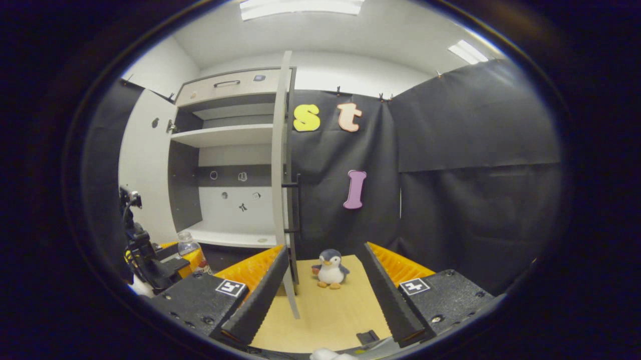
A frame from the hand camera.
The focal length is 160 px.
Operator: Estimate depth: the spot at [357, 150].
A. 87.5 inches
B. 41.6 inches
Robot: B.
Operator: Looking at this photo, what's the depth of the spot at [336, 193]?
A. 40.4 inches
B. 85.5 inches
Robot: A.
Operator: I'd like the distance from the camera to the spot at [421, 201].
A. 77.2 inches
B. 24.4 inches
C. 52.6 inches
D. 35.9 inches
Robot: D.
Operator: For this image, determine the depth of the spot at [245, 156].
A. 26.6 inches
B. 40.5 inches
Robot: A.
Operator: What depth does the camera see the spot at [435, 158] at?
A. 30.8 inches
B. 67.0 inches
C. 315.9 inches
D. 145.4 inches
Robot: A.
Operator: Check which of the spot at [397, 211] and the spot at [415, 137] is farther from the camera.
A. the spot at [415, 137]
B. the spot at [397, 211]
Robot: B.
